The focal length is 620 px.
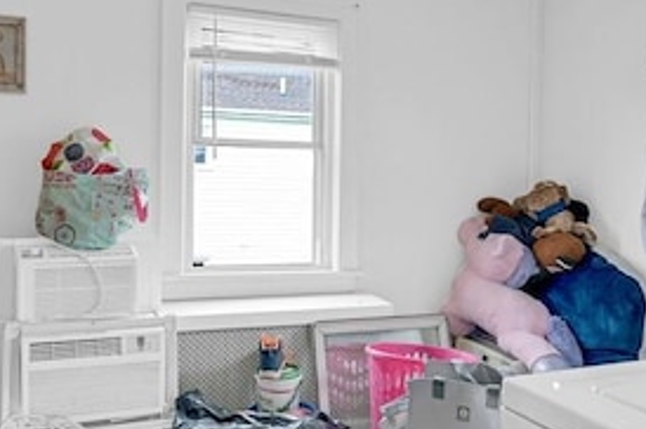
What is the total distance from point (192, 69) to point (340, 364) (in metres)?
1.55

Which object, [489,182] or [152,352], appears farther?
[489,182]

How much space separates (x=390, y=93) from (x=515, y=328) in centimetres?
131

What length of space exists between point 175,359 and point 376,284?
119cm

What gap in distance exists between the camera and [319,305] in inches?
117

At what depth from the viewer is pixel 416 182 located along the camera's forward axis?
3317 millimetres

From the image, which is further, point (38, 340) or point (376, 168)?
point (376, 168)

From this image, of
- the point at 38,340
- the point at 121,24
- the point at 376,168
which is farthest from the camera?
the point at 376,168

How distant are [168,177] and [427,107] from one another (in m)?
1.42

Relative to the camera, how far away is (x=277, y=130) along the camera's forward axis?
311 cm

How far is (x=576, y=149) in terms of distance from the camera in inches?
129

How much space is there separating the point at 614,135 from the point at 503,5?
96 centimetres

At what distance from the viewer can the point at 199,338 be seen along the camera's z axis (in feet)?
8.89

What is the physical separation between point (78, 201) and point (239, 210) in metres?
0.90

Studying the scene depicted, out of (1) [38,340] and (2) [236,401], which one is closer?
(1) [38,340]

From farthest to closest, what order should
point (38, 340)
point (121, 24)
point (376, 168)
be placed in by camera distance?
point (376, 168) > point (121, 24) > point (38, 340)

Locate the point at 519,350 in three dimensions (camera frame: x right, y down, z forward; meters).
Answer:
(0.84, 0.58, 2.74)

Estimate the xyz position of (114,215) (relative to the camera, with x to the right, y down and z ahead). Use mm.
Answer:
(-807, 1, 2370)

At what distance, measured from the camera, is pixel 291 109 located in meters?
3.14

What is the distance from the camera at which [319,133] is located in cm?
320

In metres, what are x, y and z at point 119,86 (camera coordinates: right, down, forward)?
(-0.92, -0.58, 2.73)

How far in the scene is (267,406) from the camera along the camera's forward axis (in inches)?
103

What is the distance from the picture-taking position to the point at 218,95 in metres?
2.97
